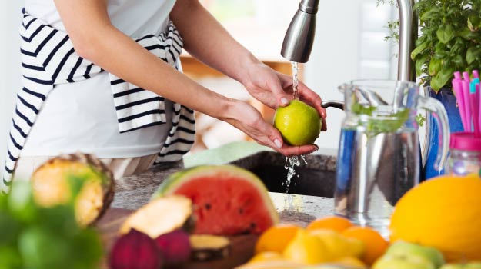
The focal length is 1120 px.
How wide must the gripper open to fit around the glass pitcher?
=> roughly 0.6 feet
What's the z-distance of the watermelon slice from the camera?
=> roughly 5.2 feet
depth of the pink straw near 466,100
=> roughly 6.0 feet
distance the yellow lemon near 339,244 and the pink straw near 466,100
=> roughly 1.7 feet
